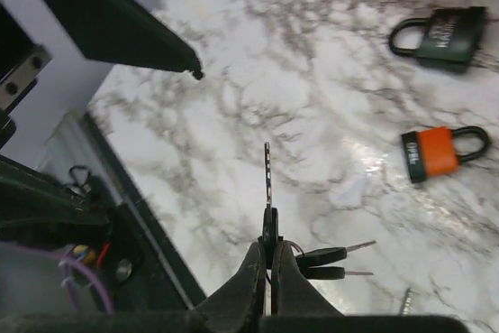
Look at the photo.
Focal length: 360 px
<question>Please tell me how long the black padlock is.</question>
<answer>0.088 m</answer>
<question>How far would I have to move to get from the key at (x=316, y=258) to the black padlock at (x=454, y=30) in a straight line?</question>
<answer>0.286 m</answer>
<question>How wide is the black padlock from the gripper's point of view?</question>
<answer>0.056 m</answer>
